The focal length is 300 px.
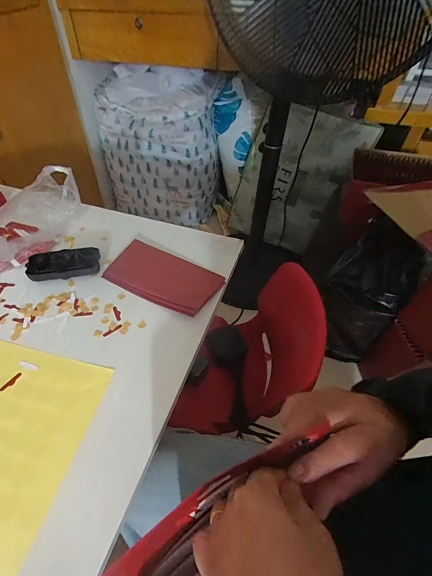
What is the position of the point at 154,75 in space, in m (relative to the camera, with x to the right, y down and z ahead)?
(-0.245, -0.813, 1.212)

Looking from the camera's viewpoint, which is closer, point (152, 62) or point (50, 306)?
point (50, 306)

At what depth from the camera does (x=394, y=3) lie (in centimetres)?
60.4

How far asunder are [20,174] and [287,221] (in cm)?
94.9

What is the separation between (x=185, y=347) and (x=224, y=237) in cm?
24.1

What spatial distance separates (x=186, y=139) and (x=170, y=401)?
3.677 ft

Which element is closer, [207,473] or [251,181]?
[207,473]

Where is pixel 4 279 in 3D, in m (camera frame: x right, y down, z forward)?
(-0.345, -0.013, 0.467)

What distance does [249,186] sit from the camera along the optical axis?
127.3 centimetres

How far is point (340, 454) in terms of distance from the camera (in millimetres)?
217

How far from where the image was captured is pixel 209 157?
131.7 cm

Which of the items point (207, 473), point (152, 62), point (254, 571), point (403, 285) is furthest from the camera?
point (152, 62)

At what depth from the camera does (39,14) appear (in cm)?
89.0

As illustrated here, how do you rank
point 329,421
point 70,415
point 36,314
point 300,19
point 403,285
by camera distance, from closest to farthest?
point 329,421, point 70,415, point 36,314, point 300,19, point 403,285

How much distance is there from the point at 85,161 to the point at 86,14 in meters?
0.47

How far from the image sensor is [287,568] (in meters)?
0.14

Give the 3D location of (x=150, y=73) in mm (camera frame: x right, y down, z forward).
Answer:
(-260, -821, 1211)

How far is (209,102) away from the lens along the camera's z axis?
3.929 feet

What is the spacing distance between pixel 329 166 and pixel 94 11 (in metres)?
0.91

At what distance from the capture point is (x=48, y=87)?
106.7 cm

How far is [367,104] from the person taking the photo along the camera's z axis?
3.222 feet

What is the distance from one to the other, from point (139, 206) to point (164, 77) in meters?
0.51

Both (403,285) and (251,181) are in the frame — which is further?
(251,181)
